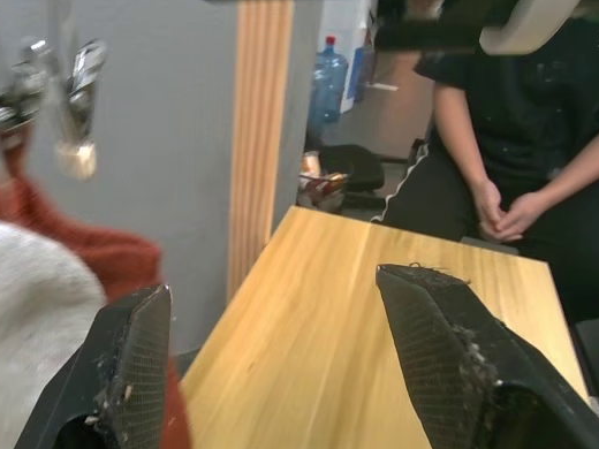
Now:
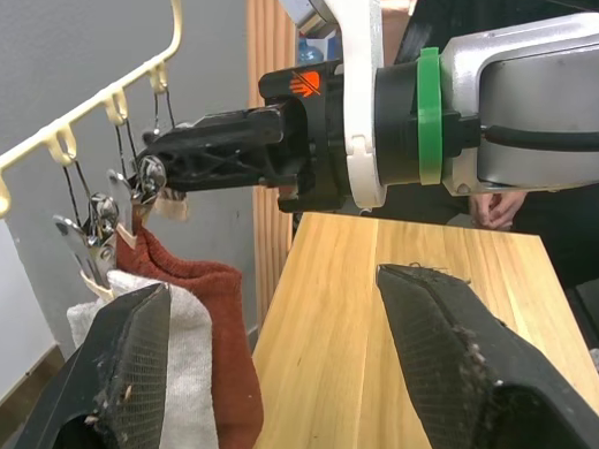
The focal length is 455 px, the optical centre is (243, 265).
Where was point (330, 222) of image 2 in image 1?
[317, 220]
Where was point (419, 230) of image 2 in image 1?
[414, 241]
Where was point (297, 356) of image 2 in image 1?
[249, 360]
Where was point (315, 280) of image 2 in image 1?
[288, 279]
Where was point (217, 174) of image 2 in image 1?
moved
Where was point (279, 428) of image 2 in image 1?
[209, 442]
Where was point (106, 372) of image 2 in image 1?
on the gripper
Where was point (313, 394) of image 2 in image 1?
[259, 406]
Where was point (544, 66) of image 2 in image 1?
out of view
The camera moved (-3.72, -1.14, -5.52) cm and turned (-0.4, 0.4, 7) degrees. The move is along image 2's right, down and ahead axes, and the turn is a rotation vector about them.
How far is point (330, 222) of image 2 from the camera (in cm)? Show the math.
Match in image 1: (317, 220)
Lens distortion: small
Corrected for the turn = (317, 220) rotated by (0.4, -0.4, -7) degrees = (308, 208)
Parallax in x = 308 - 330 = -22 px
Pixels from centre = 308 - 243 = 65 px
Depth = (focal length · move right - pixels from centre · move ahead) / parallax = (455 · (-3.72) - 65 · (-5.52)) / (-22) = (-1692.6 - (-358.8)) / (-22) = -1333.8 / (-22) = 60.6 cm
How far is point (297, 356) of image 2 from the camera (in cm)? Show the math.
Match in image 1: (249, 360)
Lens distortion: small
Corrected for the turn = (249, 360) rotated by (0.4, -0.4, -7) degrees = (257, 355)
Parallax in x = 257 - 297 = -40 px
Pixels from centre = 257 - 243 = 14 px
Depth = (focal length · move right - pixels from centre · move ahead) / parallax = (455 · (-3.72) - 14 · (-5.52)) / (-40) = (-1692.6 - (-77.28)) / (-40) = -1615.32 / (-40) = 40.4 cm
